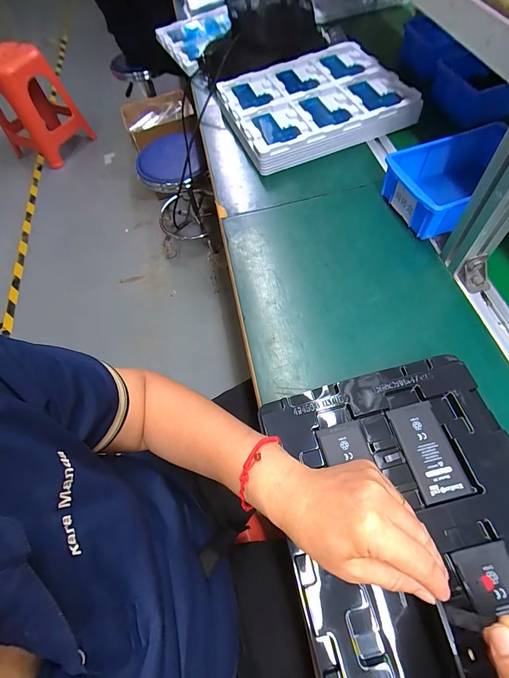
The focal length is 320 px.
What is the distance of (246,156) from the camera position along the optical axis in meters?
0.624

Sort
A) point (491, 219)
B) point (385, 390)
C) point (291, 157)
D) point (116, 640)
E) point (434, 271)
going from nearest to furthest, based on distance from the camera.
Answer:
1. point (116, 640)
2. point (385, 390)
3. point (491, 219)
4. point (434, 271)
5. point (291, 157)

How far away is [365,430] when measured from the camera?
32.0cm

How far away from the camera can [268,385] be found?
0.403 meters

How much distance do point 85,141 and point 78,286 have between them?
0.874 metres

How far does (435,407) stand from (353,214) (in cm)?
33.1

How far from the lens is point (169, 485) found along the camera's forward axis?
38.3 centimetres

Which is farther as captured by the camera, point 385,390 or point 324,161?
point 324,161

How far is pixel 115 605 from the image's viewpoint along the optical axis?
0.221 metres

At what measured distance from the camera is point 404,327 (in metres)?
0.424

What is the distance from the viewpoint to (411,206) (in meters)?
0.475

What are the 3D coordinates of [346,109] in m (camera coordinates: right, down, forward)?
(0.172, -0.431, 0.605)

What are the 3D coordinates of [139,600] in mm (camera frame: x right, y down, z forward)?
(-87, 197, 243)

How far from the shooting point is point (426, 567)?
206 millimetres

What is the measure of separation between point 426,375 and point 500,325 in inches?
6.71

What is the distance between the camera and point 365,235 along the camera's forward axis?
0.502m

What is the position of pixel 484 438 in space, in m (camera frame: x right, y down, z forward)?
(0.214, 0.093, 0.300)

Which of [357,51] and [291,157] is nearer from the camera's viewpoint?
[291,157]

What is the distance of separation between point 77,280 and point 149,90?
1003 millimetres

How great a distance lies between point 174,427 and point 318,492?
0.508 feet

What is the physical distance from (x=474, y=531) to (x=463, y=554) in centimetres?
2.2

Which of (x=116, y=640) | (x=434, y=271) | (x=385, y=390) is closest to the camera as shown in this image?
(x=116, y=640)
